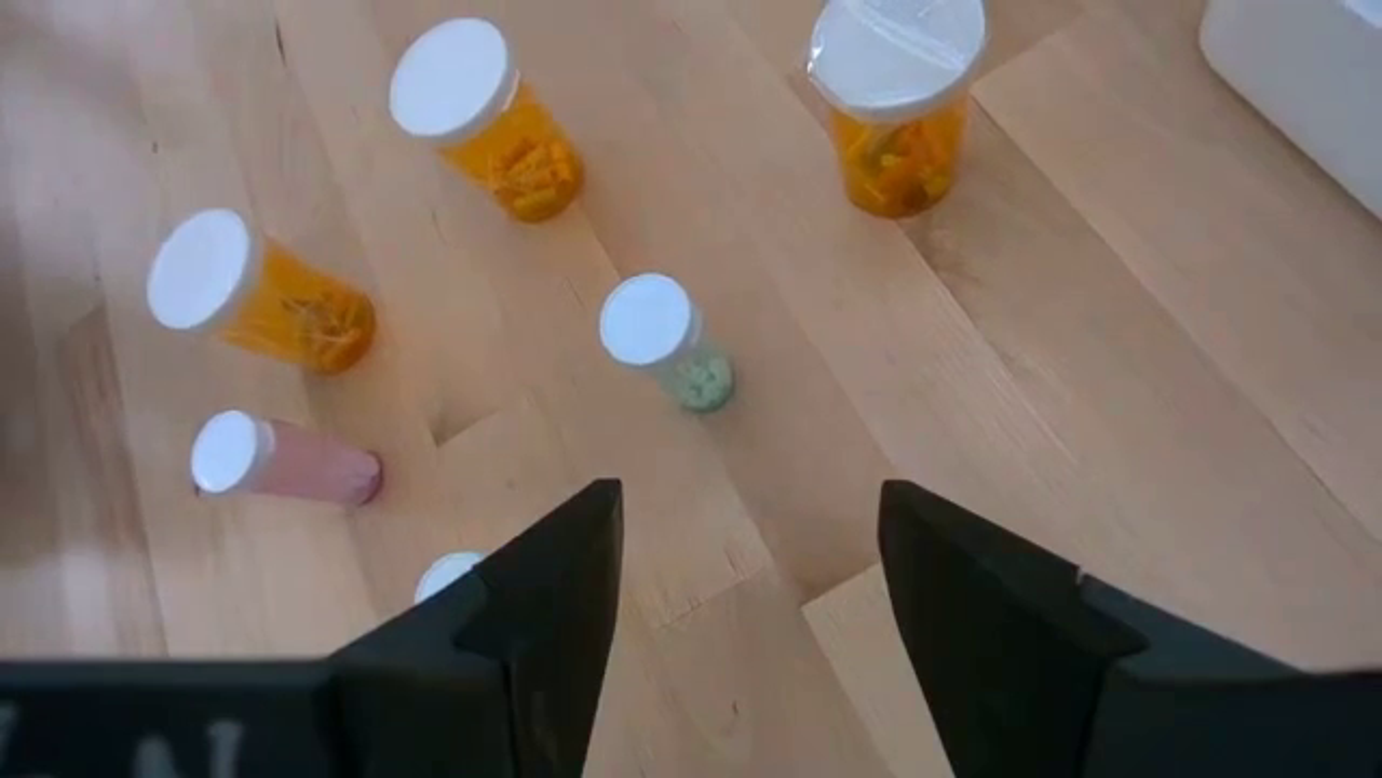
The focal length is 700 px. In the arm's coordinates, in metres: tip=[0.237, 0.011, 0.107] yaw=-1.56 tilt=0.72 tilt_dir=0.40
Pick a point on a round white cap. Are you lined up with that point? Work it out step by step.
Round white cap: pixel (232, 446)
Where the gripper would land if lowered vertically: (843, 553)
Gap right in the image ≈ -0.180 m
Gap up in the image ≈ 0.031 m
Image right, in the arm's axes = (cos(yaw), sin(yaw)) = (cos(-1.56), sin(-1.56)) = (0.011, -1.000)
Image up, in the arm's axes = (-sin(yaw), cos(yaw)) = (1.000, 0.011)
Move = gap right × image right + gap up × image up = -0.180 × (0.011, -1.000) + 0.031 × (1.000, 0.011) = (0.029, 0.180) m
Goal = tip + move = (0.237, 0.011) + (0.029, 0.180) = (0.266, 0.191) m
Length of the move = √(0.029² + 0.180²) = 0.182 m
Lined up (within 0.02 m)? 0.182 ≥ 0.02, so no
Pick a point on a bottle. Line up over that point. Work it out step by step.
Bottle: pixel (655, 342)
Where the gripper would land if lowered vertically: (843, 553)
Gap right in the image ≈ -0.038 m
Gap up in the image ≈ 0.051 m
Image right, in the arm's axes = (cos(yaw), sin(yaw)) = (cos(-1.56), sin(-1.56)) = (0.011, -1.000)
Image up, in the arm's axes = (-sin(yaw), cos(yaw)) = (1.000, 0.011)
Move = gap right × image right + gap up × image up = -0.038 × (0.011, -1.000) + 0.051 × (1.000, 0.011) = (0.051, 0.039) m
Goal = tip + move = (0.237, 0.011) + (0.051, 0.039) = (0.288, 0.050) m
Length of the move = √(0.051² + 0.039²) = 0.064 m
Already lined up (within 0.02 m)? 0.064 ≥ 0.02, so no
